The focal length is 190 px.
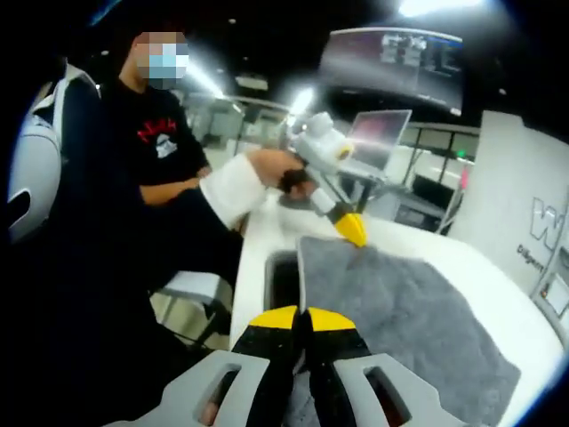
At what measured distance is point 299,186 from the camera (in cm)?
27.9

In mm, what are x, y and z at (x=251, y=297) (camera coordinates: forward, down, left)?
(176, 77, 45)

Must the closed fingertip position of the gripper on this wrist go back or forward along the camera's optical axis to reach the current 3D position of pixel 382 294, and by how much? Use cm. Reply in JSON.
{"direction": "forward", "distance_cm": 4.5}

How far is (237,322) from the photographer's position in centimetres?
14.4

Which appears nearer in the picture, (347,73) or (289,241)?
(289,241)

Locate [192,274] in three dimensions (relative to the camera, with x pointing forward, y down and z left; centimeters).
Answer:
(30.1, 9.8, 19.1)

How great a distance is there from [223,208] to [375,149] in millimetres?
519

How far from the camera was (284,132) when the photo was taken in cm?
461.5

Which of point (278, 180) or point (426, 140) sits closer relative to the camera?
point (278, 180)

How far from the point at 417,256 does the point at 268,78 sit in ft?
15.31

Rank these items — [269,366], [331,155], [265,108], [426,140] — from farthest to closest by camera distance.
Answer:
[265,108] > [426,140] > [331,155] > [269,366]

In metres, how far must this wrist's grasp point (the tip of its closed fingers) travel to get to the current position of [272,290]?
0.07

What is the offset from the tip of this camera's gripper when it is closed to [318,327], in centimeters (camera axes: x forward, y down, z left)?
(-4.5, -0.2, 0.0)

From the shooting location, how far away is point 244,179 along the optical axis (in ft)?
0.95

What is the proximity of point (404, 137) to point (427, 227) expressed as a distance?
9.310 feet

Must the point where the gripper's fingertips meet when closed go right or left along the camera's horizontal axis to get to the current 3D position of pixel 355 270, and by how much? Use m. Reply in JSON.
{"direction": "right", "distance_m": 0.054}

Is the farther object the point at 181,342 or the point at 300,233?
the point at 300,233

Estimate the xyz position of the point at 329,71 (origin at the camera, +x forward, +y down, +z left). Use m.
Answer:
(0.613, -0.644, -0.144)

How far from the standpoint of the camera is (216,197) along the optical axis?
0.897 ft

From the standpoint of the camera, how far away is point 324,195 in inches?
9.92

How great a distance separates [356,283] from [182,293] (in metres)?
0.28

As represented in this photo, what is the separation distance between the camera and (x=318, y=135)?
10.16 inches

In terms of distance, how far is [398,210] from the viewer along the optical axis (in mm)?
1970

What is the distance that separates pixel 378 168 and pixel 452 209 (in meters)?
2.36

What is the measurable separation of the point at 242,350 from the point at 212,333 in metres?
0.37

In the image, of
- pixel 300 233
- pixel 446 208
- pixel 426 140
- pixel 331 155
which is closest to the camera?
pixel 331 155

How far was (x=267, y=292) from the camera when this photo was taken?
186mm
